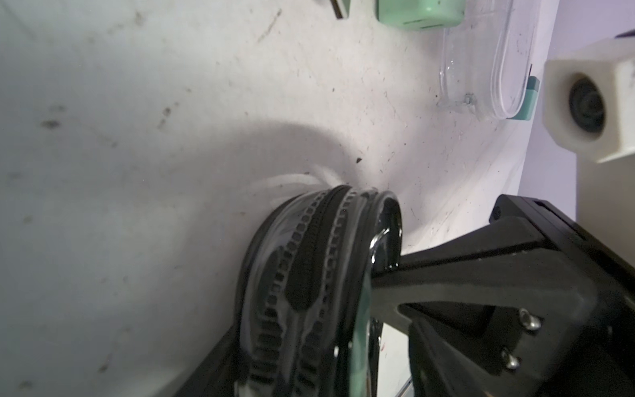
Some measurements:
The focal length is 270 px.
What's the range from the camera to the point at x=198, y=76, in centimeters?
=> About 6.9 cm
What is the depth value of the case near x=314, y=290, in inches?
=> About 2.9 in
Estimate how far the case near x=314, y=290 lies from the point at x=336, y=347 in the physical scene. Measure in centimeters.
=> About 1.4 cm
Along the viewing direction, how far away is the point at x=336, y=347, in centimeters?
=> About 6.9 cm
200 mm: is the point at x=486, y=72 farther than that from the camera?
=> No
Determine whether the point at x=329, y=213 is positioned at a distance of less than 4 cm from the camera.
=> No
